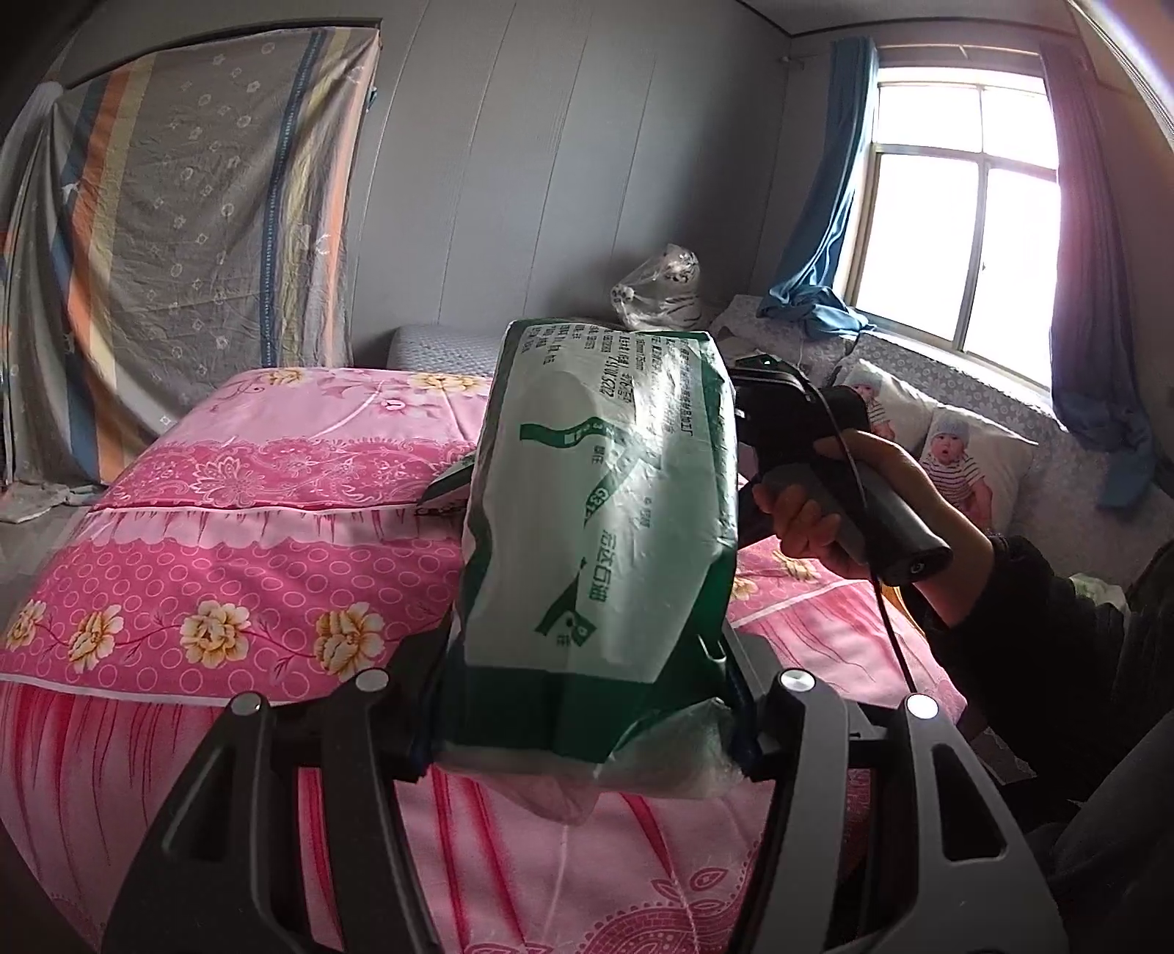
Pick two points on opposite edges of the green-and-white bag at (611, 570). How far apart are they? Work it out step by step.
Real size ≈ 5.4 cm
Edge pixels: (464, 570), (734, 570)
Apparent size = 734 − 464 = 270 px
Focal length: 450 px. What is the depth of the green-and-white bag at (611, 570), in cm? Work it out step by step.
Depth = focal length × real size ÷ apparent size = 450 × 5.4 ÷ 270 = 9.0 cm
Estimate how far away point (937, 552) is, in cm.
17.2
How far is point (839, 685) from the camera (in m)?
0.228
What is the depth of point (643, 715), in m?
0.076
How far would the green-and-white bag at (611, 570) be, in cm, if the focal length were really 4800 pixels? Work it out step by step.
Depth = focal length × real size ÷ apparent size = 4800 × 5.4 ÷ 270 = 96.0 cm
